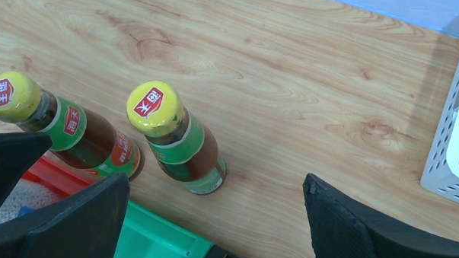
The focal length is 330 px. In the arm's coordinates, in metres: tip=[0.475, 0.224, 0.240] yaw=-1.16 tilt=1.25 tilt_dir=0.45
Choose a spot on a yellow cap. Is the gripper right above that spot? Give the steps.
Yellow cap: pixel (11, 92)
Where the gripper would land: (238, 231)
Offset right in the picture ≈ -0.131 m
Offset up in the picture ≈ 0.064 m
Picture right, in the arm's axes = (cos(yaw), sin(yaw)) = (cos(-1.16), sin(-1.16)) = (0.399, -0.917)
Picture up, in the arm's axes = (-sin(yaw), cos(yaw)) = (0.917, 0.399)
Move = offset right · picture right + offset up · picture up = -0.131 · (0.399, -0.917) + 0.064 · (0.917, 0.399) = (0.006, 0.146) m
Goal = tip + move = (0.475, 0.224) + (0.006, 0.146) = (0.481, 0.370) m
Distance to move = √(0.006² + 0.146²) = 0.146 m
Lined up (within 0.02 m)? 0.146 ≥ 0.02, so no
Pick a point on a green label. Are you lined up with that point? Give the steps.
Green label: pixel (175, 153)
Where the gripper would land: (238, 231)
Offset right in the picture ≈ -0.036 m
Offset up in the picture ≈ 0.038 m
Picture right, in the arm's axes = (cos(yaw), sin(yaw)) = (cos(-1.16), sin(-1.16)) = (0.399, -0.917)
Picture up, in the arm's axes = (-sin(yaw), cos(yaw)) = (0.917, 0.399)
Move = offset right · picture right + offset up · picture up = -0.036 · (0.399, -0.917) + 0.038 · (0.917, 0.399) = (0.020, 0.048) m
Goal = tip + move = (0.475, 0.224) + (0.020, 0.048) = (0.495, 0.272) m
Distance to move = √(0.020² + 0.048²) = 0.052 m
Lined up (within 0.02 m)? 0.052 ≥ 0.02, so no
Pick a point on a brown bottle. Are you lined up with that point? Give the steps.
Brown bottle: pixel (94, 149)
Where the gripper would land: (238, 231)
Offset right in the picture ≈ -0.118 m
Offset up in the picture ≈ 0.057 m
Picture right, in the arm's axes = (cos(yaw), sin(yaw)) = (cos(-1.16), sin(-1.16)) = (0.399, -0.917)
Picture up, in the arm's axes = (-sin(yaw), cos(yaw)) = (0.917, 0.399)
Move = offset right · picture right + offset up · picture up = -0.118 · (0.399, -0.917) + 0.057 · (0.917, 0.399) = (0.005, 0.131) m
Goal = tip + move = (0.475, 0.224) + (0.005, 0.131) = (0.480, 0.355) m
Distance to move = √(0.005² + 0.131²) = 0.131 m
Lined up (within 0.02 m)? 0.131 ≥ 0.02, so no
